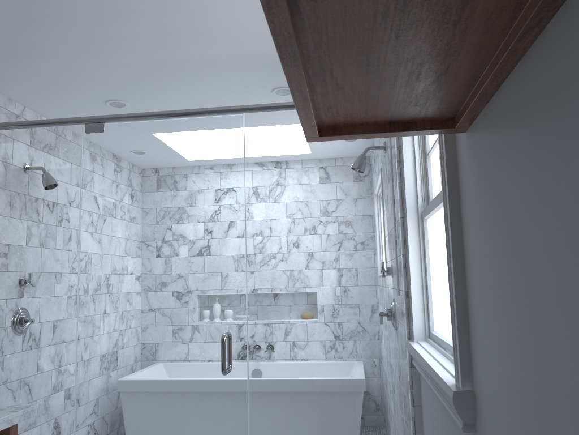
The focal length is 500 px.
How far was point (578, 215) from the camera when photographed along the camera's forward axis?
0.59m

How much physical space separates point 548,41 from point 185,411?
509cm

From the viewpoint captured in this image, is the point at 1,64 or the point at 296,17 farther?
the point at 1,64

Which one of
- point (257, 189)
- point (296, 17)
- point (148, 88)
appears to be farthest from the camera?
point (257, 189)

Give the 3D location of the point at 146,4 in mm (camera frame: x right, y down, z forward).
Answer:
(-594, -883, 2086)

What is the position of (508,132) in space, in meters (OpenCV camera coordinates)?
(0.36, -0.14, 0.83)

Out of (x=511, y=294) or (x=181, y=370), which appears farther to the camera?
(x=181, y=370)

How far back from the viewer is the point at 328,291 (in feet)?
21.5

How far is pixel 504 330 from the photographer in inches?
35.4

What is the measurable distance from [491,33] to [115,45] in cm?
213

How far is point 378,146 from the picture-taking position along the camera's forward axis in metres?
6.34

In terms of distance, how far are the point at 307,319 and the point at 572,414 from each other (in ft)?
19.0

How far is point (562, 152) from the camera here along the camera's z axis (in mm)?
621

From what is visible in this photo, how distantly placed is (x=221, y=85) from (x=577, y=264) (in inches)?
103

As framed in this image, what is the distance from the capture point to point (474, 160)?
1.05 metres

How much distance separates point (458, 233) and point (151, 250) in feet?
20.0

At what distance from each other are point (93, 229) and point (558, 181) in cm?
628

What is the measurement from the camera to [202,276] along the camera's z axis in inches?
258

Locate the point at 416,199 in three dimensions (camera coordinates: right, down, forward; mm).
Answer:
(540, -78, 2132)

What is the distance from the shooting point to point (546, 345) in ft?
2.30

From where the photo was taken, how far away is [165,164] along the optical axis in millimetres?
7450

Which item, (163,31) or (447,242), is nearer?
(447,242)

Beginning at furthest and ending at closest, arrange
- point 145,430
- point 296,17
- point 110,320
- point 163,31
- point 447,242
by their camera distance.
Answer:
point 110,320, point 145,430, point 163,31, point 447,242, point 296,17
